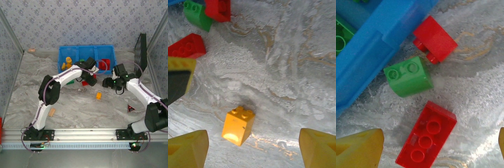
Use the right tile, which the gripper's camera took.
Which horizontal and vertical shift centers the end effector on the red lego at pixel (426, 139)? Report lengths in inches.
Answer: 0.5 in to the left and 1.1 in down.
Sideways distance, fingertips to the green lego at pixel (408, 76)? Report lengths in inches.
Answer: 1.0 in to the left.
Does the hand's line of travel pass the bin at pixel (359, 67) at a distance of 1.3 in or less? Reply YES or NO.
Answer: NO.
Robot, how far up or down in your own frame do you need to shift to line up with the green lego at pixel (408, 76)? Report lengths in inches.
Answer: 1.1 in up.
What is the depth gap between the gripper fingertips and the green lego at pixel (408, 76), along the approach direction only? Report lengths in inches.
Answer: Approx. 1.4 in.
